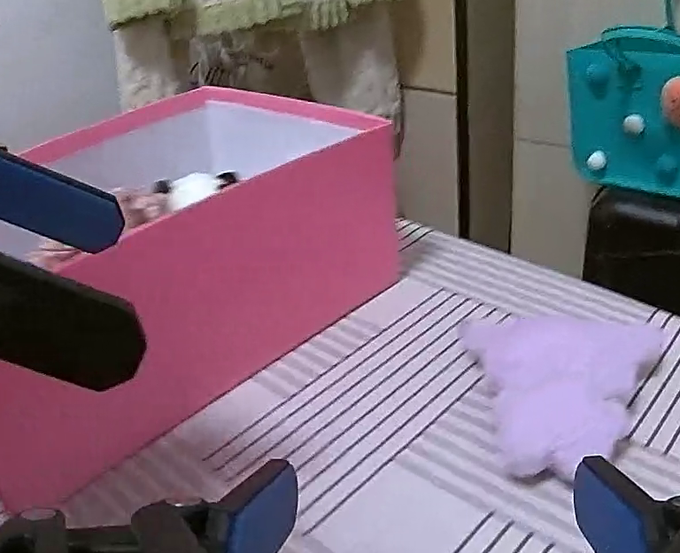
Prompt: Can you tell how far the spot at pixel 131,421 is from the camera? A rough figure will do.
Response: 0.31 meters

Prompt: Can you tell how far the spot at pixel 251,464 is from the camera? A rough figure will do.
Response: 0.31 meters

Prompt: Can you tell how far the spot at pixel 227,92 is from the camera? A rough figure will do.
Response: 0.50 meters

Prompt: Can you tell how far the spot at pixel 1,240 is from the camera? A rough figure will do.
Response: 0.43 meters

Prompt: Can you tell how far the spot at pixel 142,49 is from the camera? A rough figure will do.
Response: 1.03 meters

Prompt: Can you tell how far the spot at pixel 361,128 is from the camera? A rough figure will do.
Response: 0.41 meters

